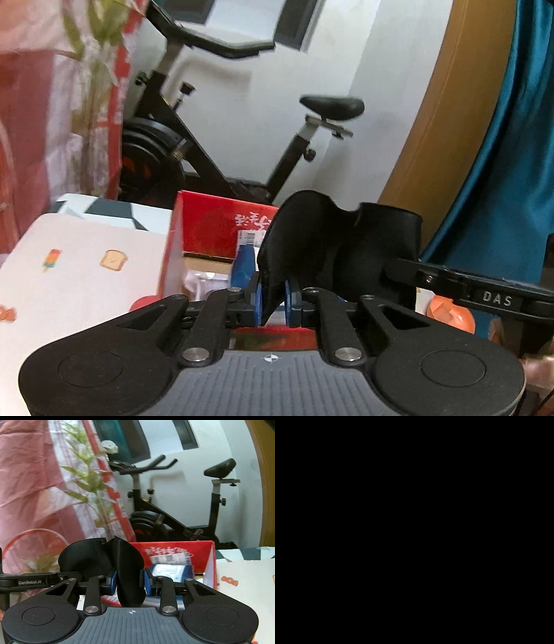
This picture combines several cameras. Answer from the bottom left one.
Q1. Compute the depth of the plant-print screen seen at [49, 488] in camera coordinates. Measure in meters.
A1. 0.475 meters

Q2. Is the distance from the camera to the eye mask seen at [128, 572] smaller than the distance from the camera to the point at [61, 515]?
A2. yes

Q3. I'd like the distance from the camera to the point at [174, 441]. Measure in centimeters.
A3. 97.8 centimeters

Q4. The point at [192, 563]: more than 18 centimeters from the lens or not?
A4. yes

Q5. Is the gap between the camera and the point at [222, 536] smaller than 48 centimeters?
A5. no

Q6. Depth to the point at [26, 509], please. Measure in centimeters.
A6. 38.3 centimeters

